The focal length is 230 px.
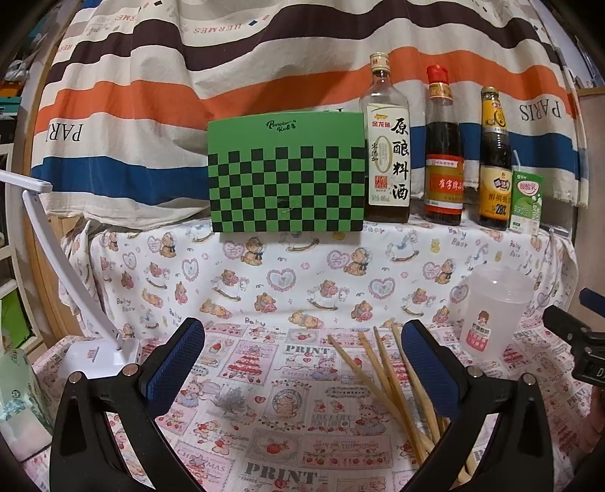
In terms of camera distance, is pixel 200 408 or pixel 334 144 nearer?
pixel 200 408

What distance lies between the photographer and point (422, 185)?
0.310m

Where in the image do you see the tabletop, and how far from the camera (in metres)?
(264, 378), 0.220 metres

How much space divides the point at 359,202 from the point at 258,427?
24.2cm

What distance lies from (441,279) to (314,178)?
0.725 feet

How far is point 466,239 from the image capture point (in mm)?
262

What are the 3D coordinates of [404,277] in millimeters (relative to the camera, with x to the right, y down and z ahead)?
(136, 33, 286)

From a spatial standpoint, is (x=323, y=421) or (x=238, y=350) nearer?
(x=323, y=421)

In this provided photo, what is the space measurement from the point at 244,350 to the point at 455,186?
361mm

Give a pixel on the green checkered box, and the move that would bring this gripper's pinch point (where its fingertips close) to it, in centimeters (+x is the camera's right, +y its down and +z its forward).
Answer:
[285,172], offset (-1.6, -11.8, 10.2)

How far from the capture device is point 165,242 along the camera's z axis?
290 millimetres

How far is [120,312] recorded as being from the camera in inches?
12.09

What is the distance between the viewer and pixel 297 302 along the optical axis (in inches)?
11.88

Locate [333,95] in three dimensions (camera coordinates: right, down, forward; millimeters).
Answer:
(55, -265, 324)

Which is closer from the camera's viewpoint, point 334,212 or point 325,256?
point 334,212

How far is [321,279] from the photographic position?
29.2 centimetres

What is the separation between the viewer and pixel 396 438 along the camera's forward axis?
0.447 feet

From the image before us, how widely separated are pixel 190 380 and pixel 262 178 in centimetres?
23.4

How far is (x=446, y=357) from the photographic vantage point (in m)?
0.068
